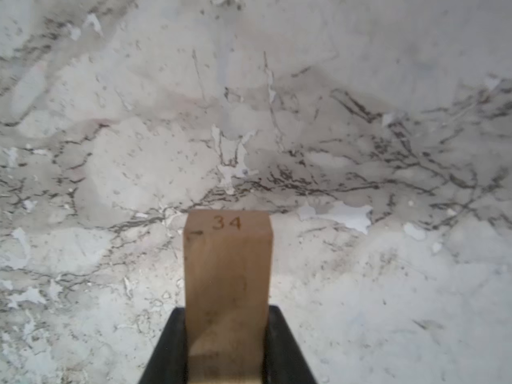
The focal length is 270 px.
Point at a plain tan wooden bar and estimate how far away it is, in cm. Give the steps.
Location: (228, 239)
Edges: (185, 312), (267, 312)
Size in pixels = 267 - 185 = 82 px
Physical size ≈ 2.3 cm
Distance = focal length * physical size / size in pixels = 270 * 2.3 / 82 = 7.6 cm
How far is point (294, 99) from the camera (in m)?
0.118
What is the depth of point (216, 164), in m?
0.129
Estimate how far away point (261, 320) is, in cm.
7.7
